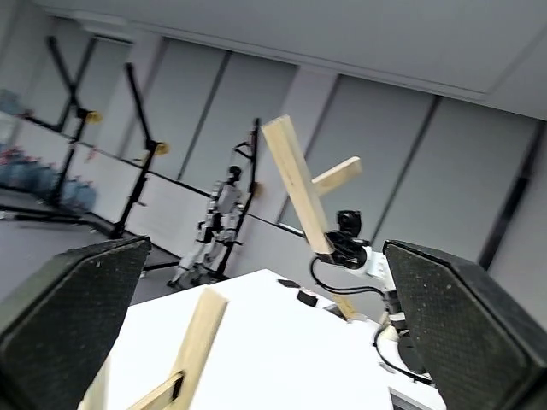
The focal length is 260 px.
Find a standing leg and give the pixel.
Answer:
[202, 337]

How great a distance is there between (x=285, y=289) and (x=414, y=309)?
1.187 metres

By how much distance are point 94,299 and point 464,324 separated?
0.089m

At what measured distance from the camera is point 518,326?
1.90 inches

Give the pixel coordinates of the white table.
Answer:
(281, 360)

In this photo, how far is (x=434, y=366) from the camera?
2.68 inches

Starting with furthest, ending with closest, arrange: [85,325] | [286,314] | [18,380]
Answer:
1. [286,314]
2. [85,325]
3. [18,380]

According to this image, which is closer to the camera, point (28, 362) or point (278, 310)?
point (28, 362)

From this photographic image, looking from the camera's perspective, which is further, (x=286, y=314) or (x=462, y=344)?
(x=286, y=314)

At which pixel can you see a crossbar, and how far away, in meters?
(159, 395), 0.273 meters

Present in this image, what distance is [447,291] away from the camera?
6.4cm

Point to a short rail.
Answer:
[338,176]

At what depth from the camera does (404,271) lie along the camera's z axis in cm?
8.3

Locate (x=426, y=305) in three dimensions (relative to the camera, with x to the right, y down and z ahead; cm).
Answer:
(4.3, 2.3, 7.3)

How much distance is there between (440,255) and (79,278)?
0.091 metres

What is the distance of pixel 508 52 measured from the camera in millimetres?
1590

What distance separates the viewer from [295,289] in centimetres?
129.4

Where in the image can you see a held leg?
(295,184)

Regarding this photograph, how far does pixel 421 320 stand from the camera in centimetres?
7.4

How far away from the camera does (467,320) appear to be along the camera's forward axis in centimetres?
5.7

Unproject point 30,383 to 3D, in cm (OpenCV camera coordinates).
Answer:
(-4.4, 2.9, 4.6)

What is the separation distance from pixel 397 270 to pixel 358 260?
1.473 ft
